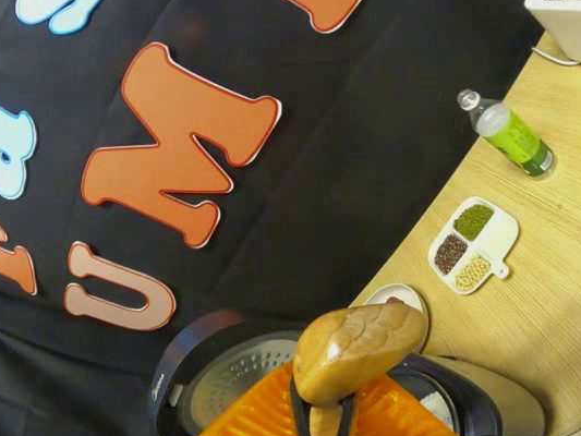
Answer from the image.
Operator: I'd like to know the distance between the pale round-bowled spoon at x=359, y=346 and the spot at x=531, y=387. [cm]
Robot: 43.6 centimeters
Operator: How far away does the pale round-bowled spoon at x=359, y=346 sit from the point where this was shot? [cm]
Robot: 9.7 centimeters
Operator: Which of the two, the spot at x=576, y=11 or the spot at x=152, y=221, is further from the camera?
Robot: The spot at x=152, y=221
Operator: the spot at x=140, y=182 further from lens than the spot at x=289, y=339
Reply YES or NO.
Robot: YES
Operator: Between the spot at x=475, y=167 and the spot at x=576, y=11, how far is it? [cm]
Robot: 43.2 centimeters
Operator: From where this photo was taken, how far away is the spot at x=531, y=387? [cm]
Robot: 33.0 centimeters
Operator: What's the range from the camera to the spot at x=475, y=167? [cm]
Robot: 65.0 centimeters
